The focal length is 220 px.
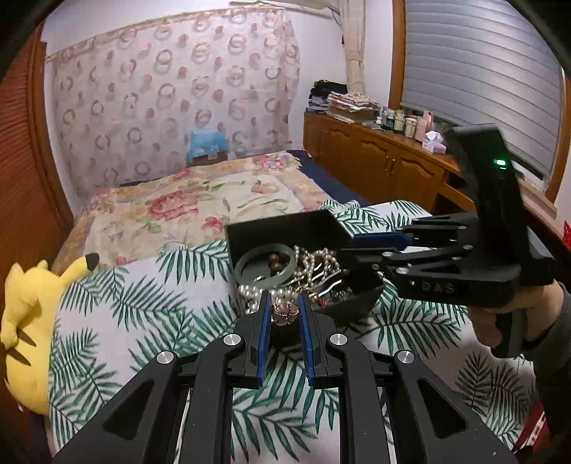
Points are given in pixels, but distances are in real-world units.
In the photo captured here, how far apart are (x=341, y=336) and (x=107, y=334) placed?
25.6 centimetres

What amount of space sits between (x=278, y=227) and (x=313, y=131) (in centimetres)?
200.9

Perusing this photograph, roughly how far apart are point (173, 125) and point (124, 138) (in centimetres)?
46.2

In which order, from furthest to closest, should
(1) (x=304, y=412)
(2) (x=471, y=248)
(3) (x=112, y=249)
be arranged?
(3) (x=112, y=249) > (1) (x=304, y=412) > (2) (x=471, y=248)

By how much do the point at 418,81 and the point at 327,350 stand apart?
6.660 feet

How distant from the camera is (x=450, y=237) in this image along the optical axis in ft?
0.502

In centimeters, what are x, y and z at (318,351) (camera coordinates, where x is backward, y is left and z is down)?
(-7.6, -1.3, 4.2)

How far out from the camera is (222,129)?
1.743 m

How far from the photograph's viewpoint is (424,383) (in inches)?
2.03

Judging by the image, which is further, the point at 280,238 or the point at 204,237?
the point at 204,237

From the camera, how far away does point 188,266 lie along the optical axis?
0.867 ft

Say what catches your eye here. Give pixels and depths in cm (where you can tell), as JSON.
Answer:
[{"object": "wooden cabinet", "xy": [385, 164], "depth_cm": 131.3}, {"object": "green bangle", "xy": [266, 264]}, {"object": "yellow plush toy", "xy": [28, 321]}, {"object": "black jewelry box", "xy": [285, 228], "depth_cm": 26.2}]

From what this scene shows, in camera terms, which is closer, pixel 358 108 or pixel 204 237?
pixel 204 237

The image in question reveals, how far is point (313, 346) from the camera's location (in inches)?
3.12

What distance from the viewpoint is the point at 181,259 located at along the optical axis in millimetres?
271

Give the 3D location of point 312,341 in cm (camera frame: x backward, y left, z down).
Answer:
(-8.1, -1.1, 3.9)

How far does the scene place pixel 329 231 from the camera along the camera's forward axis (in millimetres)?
267

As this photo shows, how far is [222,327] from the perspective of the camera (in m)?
0.206
